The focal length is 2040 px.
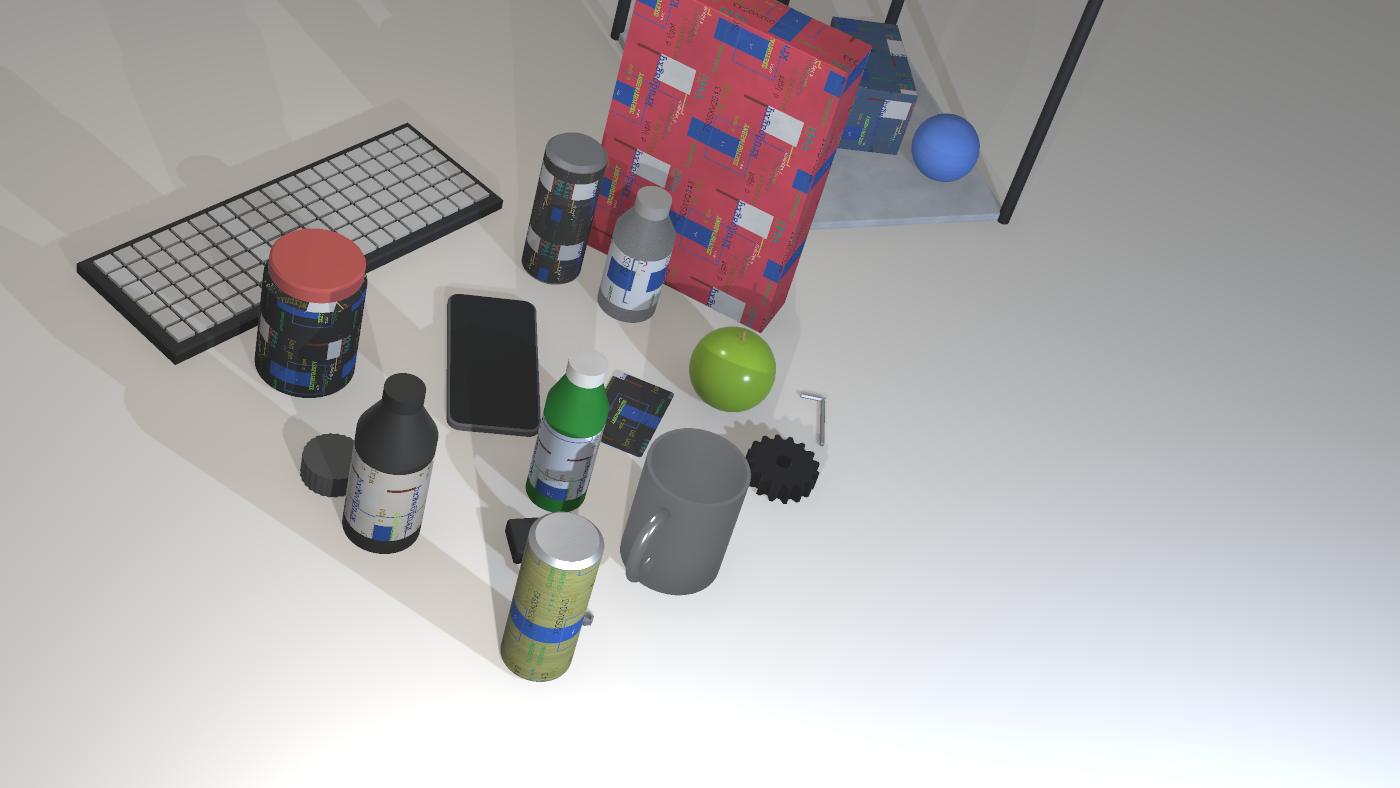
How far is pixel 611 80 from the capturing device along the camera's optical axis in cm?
202.4

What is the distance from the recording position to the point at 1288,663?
1661mm

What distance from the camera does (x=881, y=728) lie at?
4.983ft

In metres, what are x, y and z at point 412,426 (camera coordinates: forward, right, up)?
(1.457, -0.205, -0.023)

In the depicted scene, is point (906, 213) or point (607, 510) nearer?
point (607, 510)

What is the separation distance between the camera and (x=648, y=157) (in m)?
1.747

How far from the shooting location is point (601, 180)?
1723 mm

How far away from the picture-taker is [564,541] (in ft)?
4.592

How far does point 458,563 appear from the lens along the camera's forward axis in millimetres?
1540

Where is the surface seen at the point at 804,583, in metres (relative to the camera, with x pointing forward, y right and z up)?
(1.605, 0.082, -0.149)

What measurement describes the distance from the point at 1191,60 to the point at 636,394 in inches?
36.39

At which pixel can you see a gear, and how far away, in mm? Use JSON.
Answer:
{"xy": [782, 469], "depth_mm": 1664}

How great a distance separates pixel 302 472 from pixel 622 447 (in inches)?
10.37

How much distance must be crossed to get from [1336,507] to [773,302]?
0.533 meters

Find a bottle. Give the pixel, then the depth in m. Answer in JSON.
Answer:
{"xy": [569, 434], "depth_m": 1.538}

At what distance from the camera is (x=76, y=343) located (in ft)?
5.291

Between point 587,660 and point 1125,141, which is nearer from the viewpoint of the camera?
point 587,660

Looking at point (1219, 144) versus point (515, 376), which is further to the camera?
point (1219, 144)

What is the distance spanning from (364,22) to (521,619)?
2.610 feet
